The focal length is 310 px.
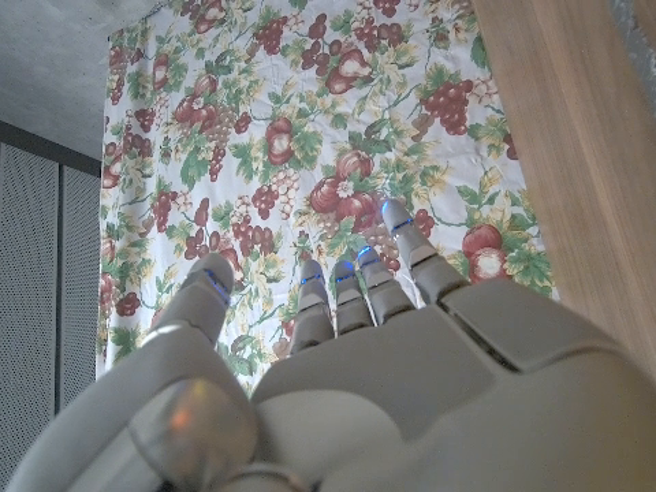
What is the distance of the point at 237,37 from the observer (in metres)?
0.711

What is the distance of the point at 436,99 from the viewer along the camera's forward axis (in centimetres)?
50.8

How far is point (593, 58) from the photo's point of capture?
0.235 m

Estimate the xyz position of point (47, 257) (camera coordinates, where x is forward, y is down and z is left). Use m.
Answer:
(1.226, 0.043, 1.070)

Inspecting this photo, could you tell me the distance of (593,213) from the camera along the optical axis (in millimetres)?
276

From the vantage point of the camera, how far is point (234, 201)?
0.612m

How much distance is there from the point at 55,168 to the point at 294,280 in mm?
1366

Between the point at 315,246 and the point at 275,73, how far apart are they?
360 millimetres

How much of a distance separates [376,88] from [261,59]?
276 mm

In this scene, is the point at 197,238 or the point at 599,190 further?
the point at 197,238

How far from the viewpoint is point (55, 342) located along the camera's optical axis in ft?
3.897

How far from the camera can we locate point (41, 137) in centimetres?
130.0

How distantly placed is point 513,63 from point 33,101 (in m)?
1.486

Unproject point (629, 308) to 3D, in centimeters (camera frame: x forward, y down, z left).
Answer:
(24.9, 4.9, -25.9)

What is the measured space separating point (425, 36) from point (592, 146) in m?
0.386

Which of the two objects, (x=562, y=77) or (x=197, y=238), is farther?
(x=197, y=238)

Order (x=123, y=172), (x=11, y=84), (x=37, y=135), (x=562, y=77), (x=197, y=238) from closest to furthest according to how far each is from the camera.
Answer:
(x=562, y=77)
(x=197, y=238)
(x=123, y=172)
(x=11, y=84)
(x=37, y=135)

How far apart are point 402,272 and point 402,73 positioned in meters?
0.327

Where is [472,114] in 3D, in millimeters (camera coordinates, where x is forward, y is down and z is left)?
(483, -193, -232)

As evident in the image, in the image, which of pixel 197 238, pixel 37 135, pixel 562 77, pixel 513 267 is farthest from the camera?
pixel 37 135

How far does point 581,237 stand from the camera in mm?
305

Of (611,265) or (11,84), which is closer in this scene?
(611,265)

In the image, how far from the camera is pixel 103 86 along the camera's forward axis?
3.614ft
